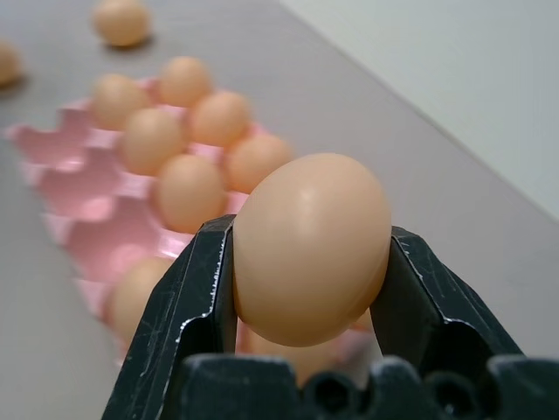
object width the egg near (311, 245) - 3.4 centimetres
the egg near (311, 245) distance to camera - 6.9 centimetres
